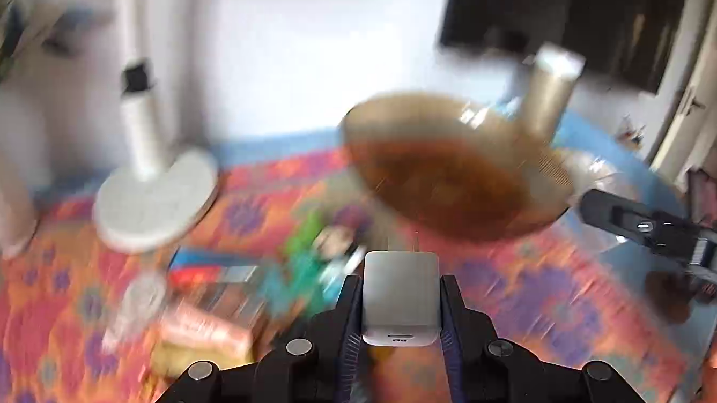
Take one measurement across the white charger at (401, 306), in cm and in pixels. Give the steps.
True span ≈ 3.4 cm
Edges: (401, 346), (402, 251)
Span in pixels = sqrt((402 - 401)^2 + (346 - 251)^2) = 95 px
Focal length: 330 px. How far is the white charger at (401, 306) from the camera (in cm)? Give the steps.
Depth = focal length * true span / span in pixels = 330 * 3.4 / 95 = 11.8 cm
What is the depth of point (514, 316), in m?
0.254
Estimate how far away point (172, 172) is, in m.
0.290
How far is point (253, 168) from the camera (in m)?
0.341
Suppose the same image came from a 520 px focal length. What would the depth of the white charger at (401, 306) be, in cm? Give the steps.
Depth = focal length * true span / span in pixels = 520 * 3.4 / 95 = 18.6 cm
